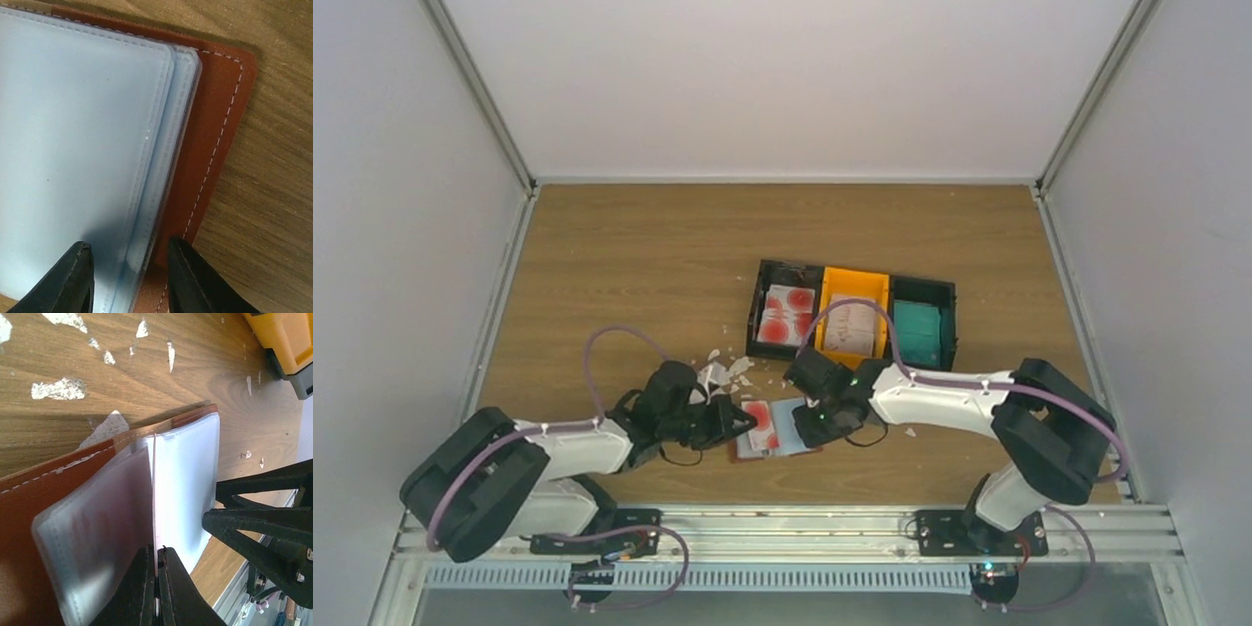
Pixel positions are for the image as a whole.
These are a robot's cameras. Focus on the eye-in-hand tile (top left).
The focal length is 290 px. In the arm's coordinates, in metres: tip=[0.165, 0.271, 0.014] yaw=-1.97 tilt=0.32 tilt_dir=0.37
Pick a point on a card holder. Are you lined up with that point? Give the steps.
Card holder: pixel (218, 126)
Where the gripper would land: (130, 257)
Error right in the picture ≈ 0.025 m
Error up in the picture ≈ 0.043 m
Picture right, in the arm's axes = (cos(yaw), sin(yaw)) = (cos(-1.97), sin(-1.97)) = (-0.389, -0.921)
Picture up, in the arm's axes = (-sin(yaw), cos(yaw)) = (0.921, -0.389)
Move = error right × picture right + error up × picture up = 0.025 × (-0.389, -0.921) + 0.043 × (0.921, -0.389) = (0.030, -0.040) m
Target = tip + move = (0.165, 0.271) + (0.030, -0.040) = (0.195, 0.231) m
Distance to move = √(0.030² + (-0.040)²) = 0.050 m
Lined up (within 0.02 m)? 0.050 ≥ 0.02, so no
